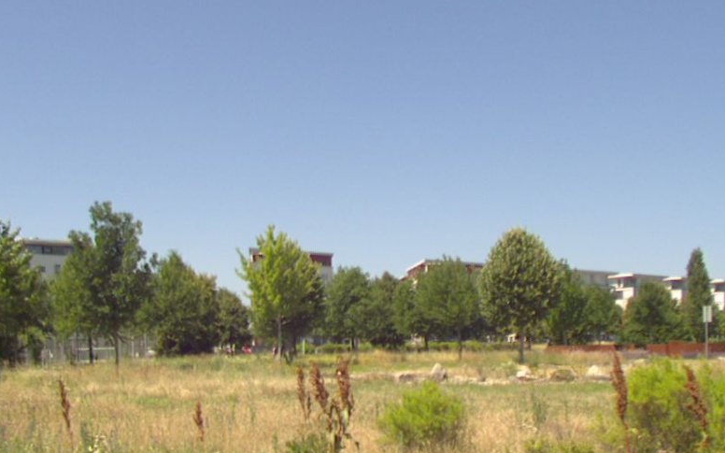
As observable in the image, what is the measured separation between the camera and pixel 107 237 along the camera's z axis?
167ft

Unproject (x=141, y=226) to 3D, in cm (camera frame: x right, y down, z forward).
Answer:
(-1214, -3, 5059)

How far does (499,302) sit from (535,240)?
4026 millimetres

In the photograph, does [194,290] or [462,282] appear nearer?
[462,282]

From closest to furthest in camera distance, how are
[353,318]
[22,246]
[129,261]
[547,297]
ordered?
[22,246] → [129,261] → [547,297] → [353,318]

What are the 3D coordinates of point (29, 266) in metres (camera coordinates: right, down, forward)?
(-9.77, 1.08, 26.55)

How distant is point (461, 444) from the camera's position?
8.36 m

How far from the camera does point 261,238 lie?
4433 centimetres

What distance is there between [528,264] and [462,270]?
1301 cm

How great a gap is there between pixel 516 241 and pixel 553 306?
166 inches

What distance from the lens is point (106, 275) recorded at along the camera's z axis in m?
50.0

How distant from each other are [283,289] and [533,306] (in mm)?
15618

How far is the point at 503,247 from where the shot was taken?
54.2 metres

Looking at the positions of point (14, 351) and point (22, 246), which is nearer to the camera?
point (22, 246)

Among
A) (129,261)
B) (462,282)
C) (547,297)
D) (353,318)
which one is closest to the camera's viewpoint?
(129,261)

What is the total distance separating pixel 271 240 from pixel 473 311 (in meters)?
25.0

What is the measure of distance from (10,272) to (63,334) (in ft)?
164

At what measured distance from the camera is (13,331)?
6013 cm

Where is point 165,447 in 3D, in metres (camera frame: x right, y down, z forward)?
(-2.32, 2.52, 10.62)

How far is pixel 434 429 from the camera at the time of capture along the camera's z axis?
10.1 meters

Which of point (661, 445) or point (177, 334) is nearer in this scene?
point (661, 445)

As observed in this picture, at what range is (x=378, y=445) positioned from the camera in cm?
1008

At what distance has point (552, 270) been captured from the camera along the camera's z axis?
53.6 m
